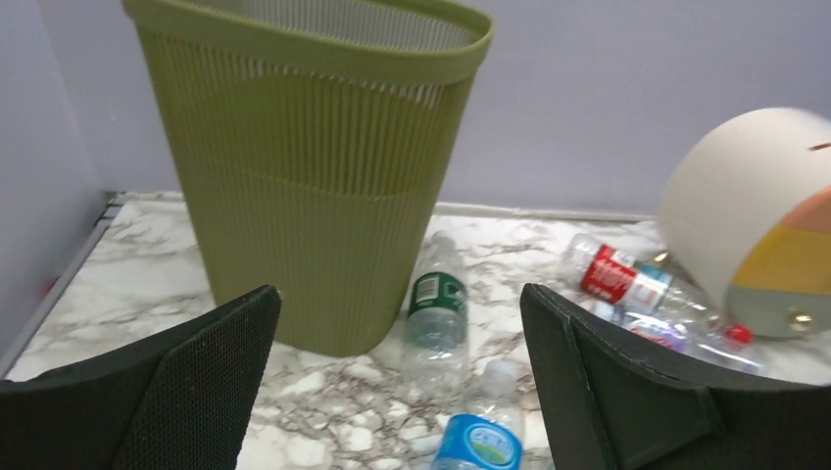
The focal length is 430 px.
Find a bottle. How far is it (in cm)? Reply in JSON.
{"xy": [434, 359], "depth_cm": 38.3}
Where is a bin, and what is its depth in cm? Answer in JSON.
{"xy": [313, 88], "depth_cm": 24.3}
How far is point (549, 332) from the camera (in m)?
0.12
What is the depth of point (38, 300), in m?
0.44
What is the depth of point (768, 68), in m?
0.64
